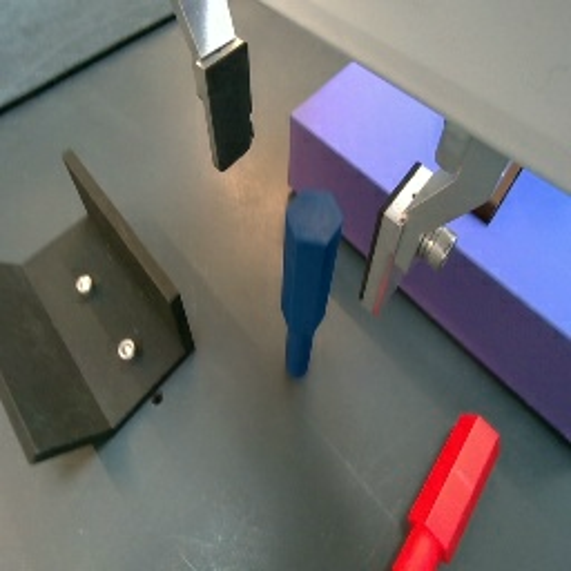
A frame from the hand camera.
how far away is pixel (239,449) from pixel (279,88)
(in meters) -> 0.260
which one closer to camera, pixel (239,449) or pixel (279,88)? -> pixel (239,449)
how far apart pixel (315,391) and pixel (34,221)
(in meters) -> 0.230
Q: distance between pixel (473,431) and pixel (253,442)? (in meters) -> 0.117
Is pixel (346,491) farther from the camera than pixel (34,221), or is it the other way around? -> pixel (34,221)
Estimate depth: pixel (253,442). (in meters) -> 0.195
